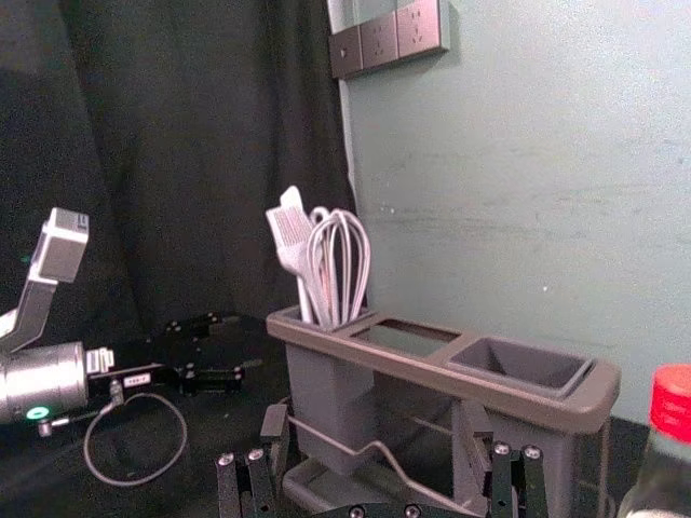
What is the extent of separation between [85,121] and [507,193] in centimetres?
73.1

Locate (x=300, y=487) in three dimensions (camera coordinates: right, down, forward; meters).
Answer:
(-0.037, 0.189, 0.352)

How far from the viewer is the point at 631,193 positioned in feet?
2.089

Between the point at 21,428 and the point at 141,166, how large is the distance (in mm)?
461

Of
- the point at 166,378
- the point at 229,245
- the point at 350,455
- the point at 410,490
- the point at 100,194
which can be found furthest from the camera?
the point at 229,245

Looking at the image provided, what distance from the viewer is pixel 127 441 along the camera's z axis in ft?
1.496

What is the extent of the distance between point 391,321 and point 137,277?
2.085 feet

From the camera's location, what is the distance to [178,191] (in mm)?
815

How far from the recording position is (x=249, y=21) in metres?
0.829

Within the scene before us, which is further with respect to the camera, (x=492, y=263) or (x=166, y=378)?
(x=492, y=263)

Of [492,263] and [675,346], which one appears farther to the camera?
[492,263]

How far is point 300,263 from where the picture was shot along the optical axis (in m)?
0.317

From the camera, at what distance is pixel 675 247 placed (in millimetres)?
616

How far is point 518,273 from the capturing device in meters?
0.777

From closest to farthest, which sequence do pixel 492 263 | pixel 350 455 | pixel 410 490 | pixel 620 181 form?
pixel 350 455 → pixel 410 490 → pixel 620 181 → pixel 492 263

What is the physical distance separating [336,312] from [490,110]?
57.9 centimetres

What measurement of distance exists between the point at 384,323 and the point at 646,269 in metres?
0.546

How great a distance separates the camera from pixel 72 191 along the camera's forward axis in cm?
70.2

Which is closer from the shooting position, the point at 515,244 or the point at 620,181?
the point at 620,181

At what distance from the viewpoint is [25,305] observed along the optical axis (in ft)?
1.010

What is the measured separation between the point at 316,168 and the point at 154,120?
1.094 ft

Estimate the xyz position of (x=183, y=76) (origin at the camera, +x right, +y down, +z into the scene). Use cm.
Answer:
(-29.9, -34.1, 78.2)

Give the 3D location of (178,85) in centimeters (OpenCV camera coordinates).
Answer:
(-30.6, -32.2, 78.0)
